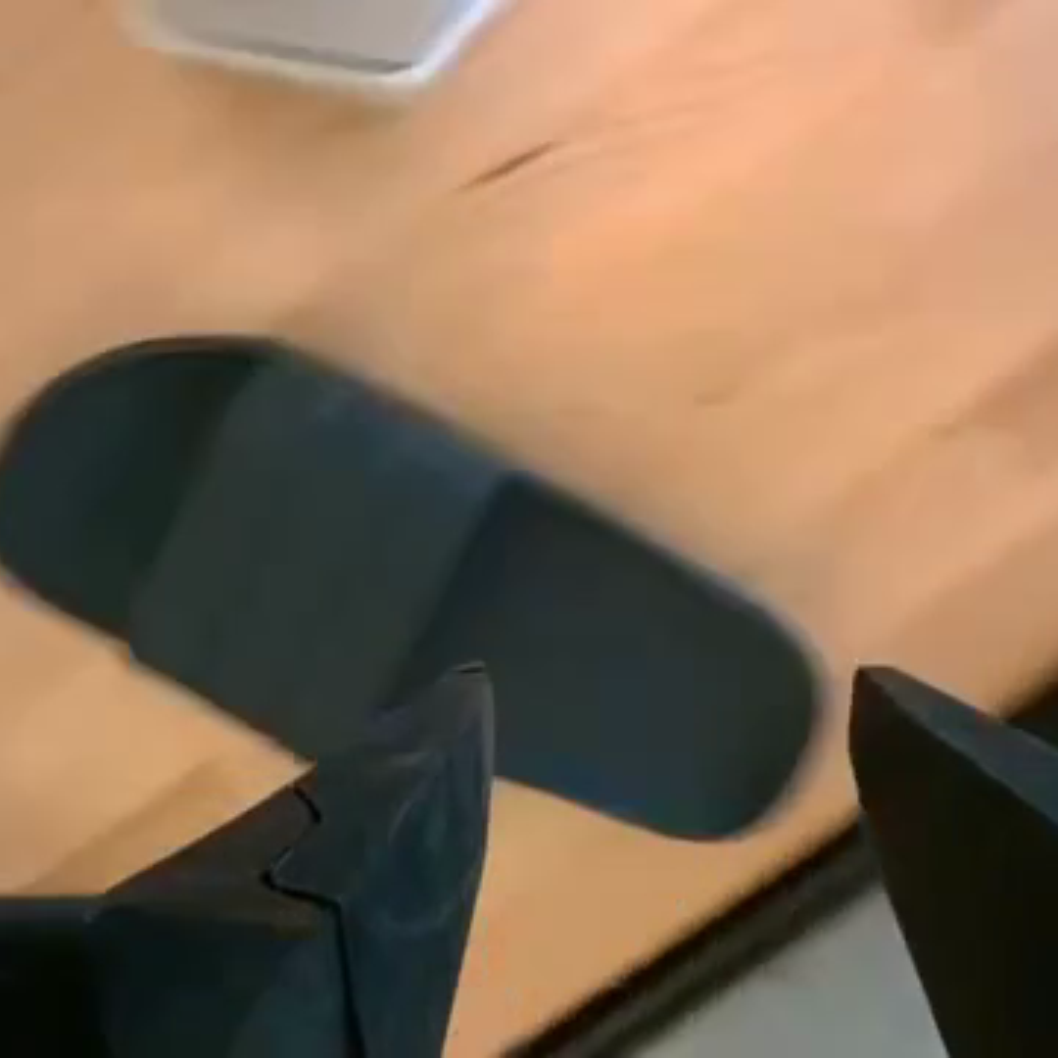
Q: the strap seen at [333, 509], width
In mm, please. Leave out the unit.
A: 74
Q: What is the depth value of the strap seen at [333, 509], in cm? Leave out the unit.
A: 26.0
